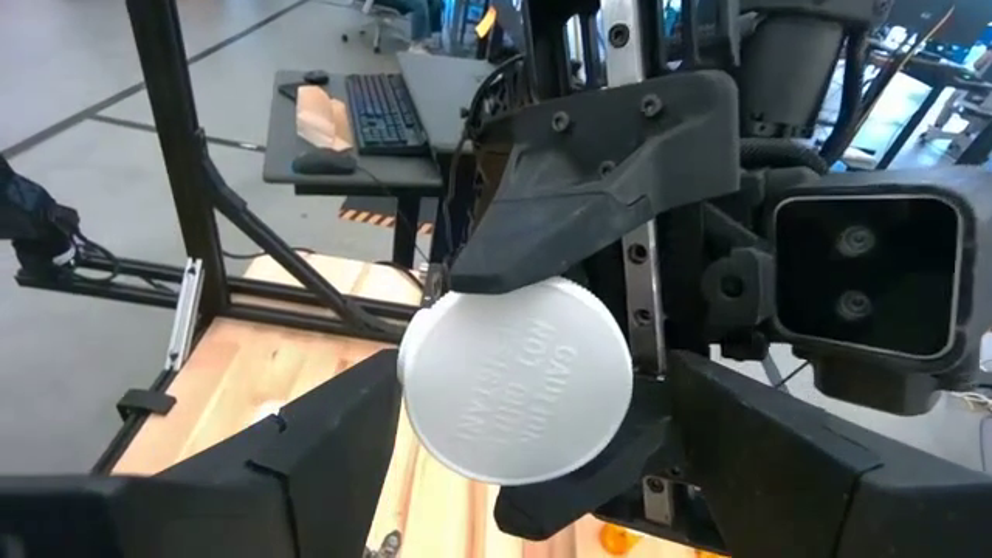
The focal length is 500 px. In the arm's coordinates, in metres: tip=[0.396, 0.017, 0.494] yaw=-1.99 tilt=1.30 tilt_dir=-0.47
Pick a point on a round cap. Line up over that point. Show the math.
Round cap: at (516, 383)
Going straight down, the gripper lands at: (540, 367)
Error right in the picture ~ -0.007 m
Error up in the picture ~ -0.012 m
Picture right, in the arm's axes = (cos(yaw), sin(yaw)) = (cos(-1.99), sin(-1.99)) = (-0.407, -0.913)
Picture up, in the arm's axes = (-sin(yaw), cos(yaw)) = (0.913, -0.407)
Move = error right * picture right + error up * picture up = -0.007 * (-0.407, -0.913) + (-0.012) * (0.913, -0.407) = (-0.008, 0.011) m
Target = tip + move = (0.396, 0.017) + (-0.008, 0.011) = (0.388, 0.028) m
Length of the move = sqrt((-0.008)**2 + 0.011**2) = 0.014 m
Lined up before moving (within 0.02 m)? 0.014 < 0.02, so yes
